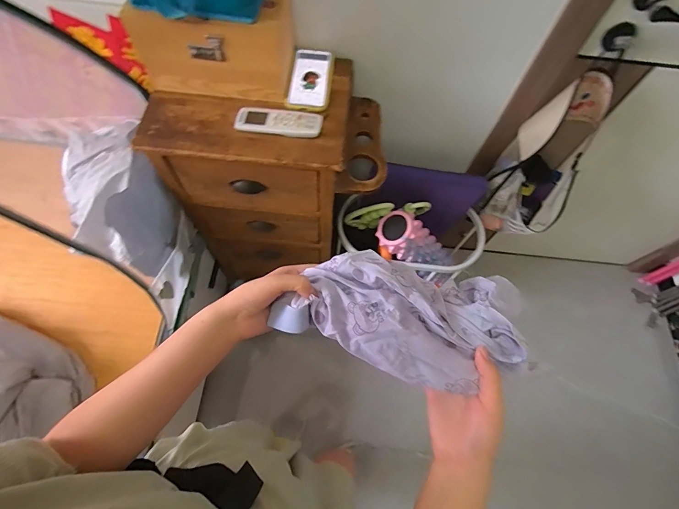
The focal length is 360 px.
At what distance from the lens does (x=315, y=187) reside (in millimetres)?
756

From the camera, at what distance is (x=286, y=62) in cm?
71.5

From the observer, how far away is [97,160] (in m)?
0.877

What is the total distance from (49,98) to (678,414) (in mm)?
2388

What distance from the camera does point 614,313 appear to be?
1.621 metres

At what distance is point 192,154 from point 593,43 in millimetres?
810

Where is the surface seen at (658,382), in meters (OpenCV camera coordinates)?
(1.304, 0.523, 1.455)

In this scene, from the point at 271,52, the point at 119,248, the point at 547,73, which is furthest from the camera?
the point at 119,248

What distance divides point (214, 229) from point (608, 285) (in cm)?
172.0

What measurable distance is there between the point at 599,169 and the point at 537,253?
400mm

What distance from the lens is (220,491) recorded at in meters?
0.362

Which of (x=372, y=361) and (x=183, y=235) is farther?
(x=183, y=235)

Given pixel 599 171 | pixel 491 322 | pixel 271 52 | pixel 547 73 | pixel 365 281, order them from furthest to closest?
pixel 599 171 → pixel 547 73 → pixel 271 52 → pixel 365 281 → pixel 491 322

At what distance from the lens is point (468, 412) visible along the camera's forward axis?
0.323 meters

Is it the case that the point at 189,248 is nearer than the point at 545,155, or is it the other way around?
the point at 189,248

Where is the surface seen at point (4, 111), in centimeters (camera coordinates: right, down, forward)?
(-96.3, -41.0, 102.3)

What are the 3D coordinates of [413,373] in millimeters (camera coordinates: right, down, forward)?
(70, 113, 338)

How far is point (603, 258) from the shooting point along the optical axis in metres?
1.522

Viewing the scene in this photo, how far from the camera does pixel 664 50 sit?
2.227 feet

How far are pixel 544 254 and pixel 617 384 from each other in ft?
2.165

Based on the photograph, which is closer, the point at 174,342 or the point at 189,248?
the point at 174,342

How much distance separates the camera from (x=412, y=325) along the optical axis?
34.2 cm

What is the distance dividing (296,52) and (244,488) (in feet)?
2.545
